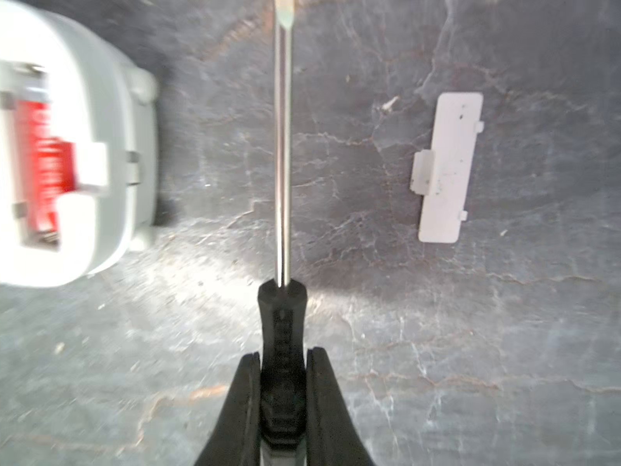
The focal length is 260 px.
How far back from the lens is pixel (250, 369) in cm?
7.1
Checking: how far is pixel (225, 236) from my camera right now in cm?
12.5
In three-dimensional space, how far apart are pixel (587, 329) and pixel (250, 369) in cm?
16.2
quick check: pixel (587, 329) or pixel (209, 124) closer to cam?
pixel (209, 124)
